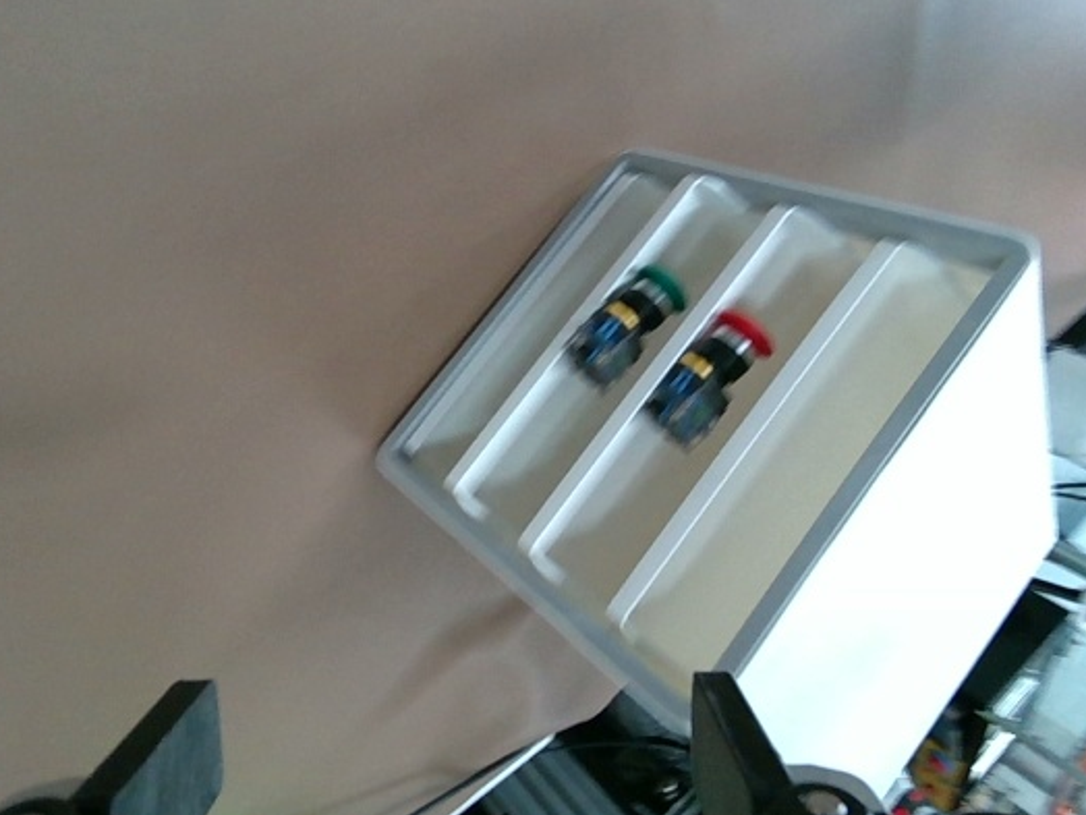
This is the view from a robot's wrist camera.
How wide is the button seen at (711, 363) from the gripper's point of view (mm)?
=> Approx. 33 millimetres
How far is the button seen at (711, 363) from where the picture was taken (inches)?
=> Approx. 17.6 inches
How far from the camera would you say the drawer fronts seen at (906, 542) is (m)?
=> Approx. 0.407 metres
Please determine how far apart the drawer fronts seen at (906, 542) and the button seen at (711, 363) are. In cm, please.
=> Approx. 13.5 centimetres
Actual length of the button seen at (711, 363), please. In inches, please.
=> Approx. 3.1 inches
